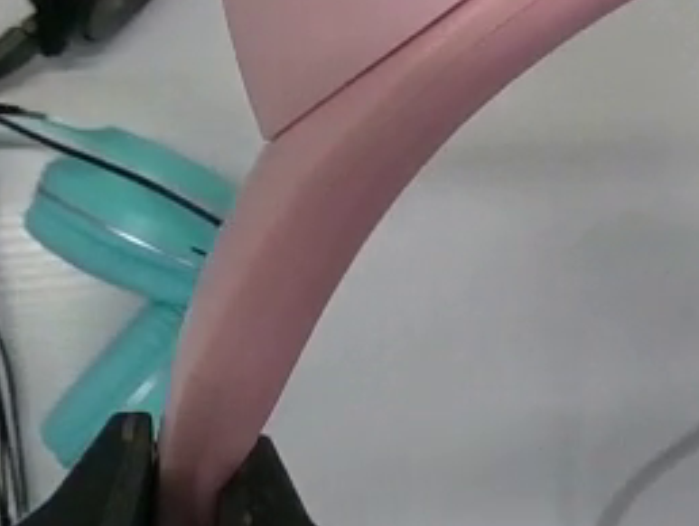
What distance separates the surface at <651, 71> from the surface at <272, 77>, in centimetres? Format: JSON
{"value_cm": 41.8}

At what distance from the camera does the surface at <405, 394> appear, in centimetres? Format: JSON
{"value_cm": 48.1}

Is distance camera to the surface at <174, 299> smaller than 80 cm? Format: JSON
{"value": true}

